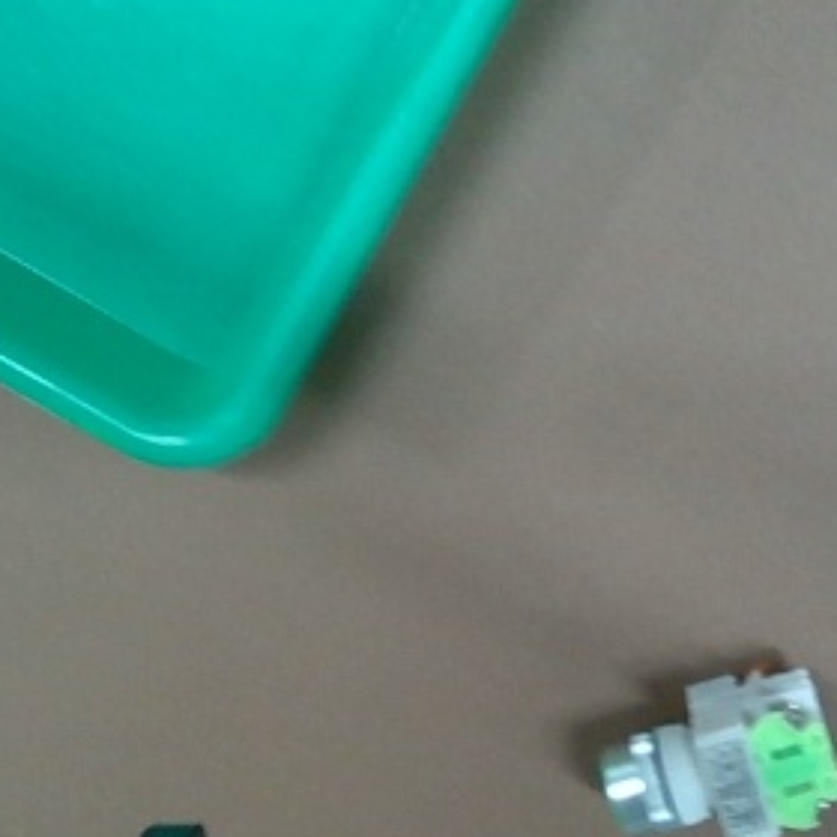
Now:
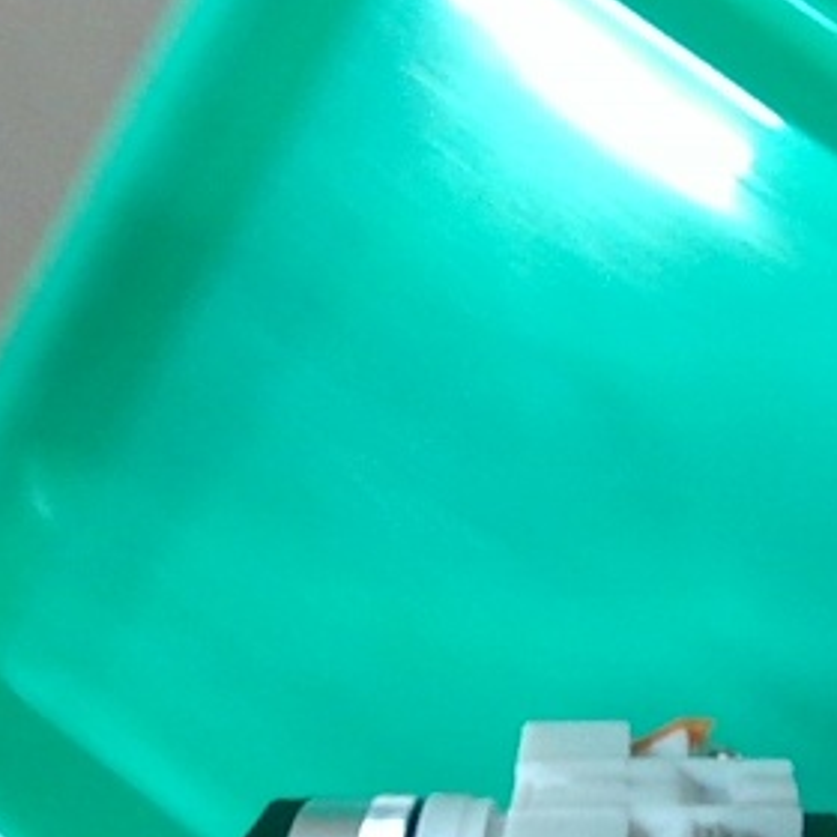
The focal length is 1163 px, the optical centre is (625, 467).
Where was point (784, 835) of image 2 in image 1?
moved
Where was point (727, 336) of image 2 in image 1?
out of view
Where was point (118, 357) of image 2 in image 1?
out of view
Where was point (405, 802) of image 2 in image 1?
moved
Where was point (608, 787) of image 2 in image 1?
moved
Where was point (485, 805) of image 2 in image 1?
moved
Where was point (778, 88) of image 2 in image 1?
out of view
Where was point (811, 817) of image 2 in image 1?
on the gripper
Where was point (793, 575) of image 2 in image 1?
out of view
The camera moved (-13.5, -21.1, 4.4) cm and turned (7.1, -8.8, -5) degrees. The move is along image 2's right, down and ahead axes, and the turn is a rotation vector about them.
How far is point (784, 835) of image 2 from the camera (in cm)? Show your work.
Match in image 1: it moved, so can't triangulate
Depth ~ 13.5 cm
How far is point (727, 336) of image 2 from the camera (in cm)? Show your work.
Match in image 1: out of view, so can't triangulate
Depth ~ 23.8 cm
